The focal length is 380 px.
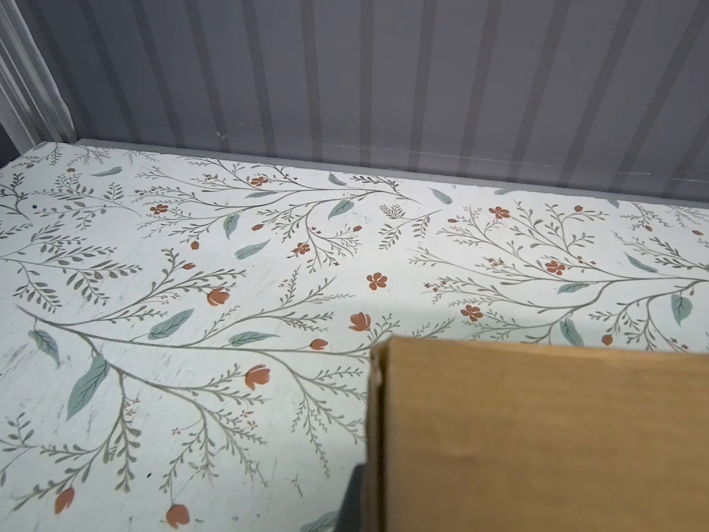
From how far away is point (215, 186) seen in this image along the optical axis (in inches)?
15.25

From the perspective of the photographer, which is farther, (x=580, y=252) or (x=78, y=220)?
(x=78, y=220)

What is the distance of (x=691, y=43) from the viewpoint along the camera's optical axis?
31.7 centimetres

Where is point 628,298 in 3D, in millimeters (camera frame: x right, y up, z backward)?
(209, -23, -279)

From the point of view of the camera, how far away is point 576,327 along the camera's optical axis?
0.261m

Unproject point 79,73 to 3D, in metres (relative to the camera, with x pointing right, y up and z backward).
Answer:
(-0.304, 0.200, -0.450)

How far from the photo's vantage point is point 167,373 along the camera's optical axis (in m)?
0.243

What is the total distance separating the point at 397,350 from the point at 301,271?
0.775ft

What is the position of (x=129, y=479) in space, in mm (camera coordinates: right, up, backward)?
(-113, -101, -201)

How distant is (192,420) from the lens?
0.222 m

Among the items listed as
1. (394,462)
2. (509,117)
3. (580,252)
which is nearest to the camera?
(394,462)

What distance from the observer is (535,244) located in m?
0.324

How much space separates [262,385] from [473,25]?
334 millimetres

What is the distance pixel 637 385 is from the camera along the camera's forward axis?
0.063 m

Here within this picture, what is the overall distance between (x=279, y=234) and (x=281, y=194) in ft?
0.189

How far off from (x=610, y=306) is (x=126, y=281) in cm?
36.0

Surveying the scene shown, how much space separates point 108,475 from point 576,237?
36.8cm

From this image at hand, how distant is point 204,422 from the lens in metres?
0.221

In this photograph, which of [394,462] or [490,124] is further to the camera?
[490,124]

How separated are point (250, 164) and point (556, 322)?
12.88 inches

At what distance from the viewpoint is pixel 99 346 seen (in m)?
0.259

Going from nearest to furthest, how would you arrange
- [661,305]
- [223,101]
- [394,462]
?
[394,462] → [661,305] → [223,101]

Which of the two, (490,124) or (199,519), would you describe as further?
(490,124)
